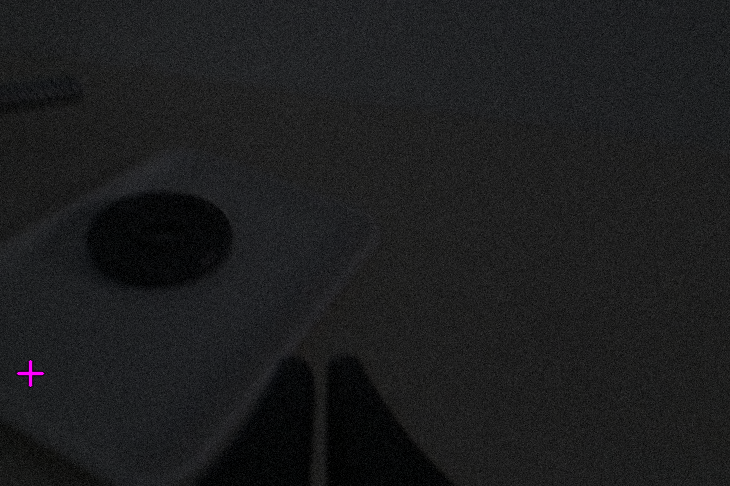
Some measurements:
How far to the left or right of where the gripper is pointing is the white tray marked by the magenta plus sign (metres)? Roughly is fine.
My estimate is 0.15 m left.
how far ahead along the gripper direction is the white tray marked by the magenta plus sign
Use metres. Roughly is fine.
Looks like 0.19 m.
